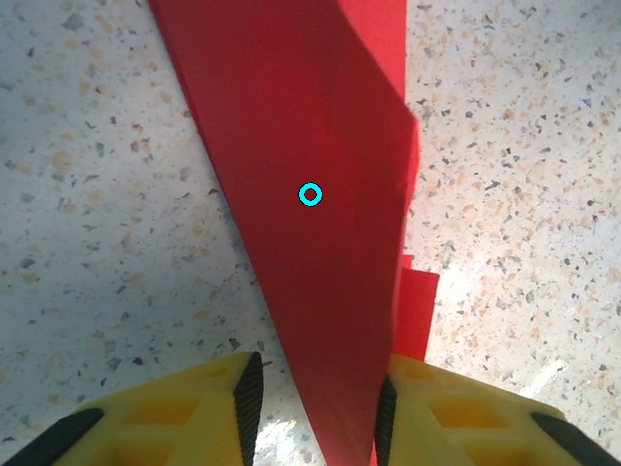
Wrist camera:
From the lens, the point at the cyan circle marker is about 100 mm away.
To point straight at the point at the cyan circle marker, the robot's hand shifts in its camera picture up.
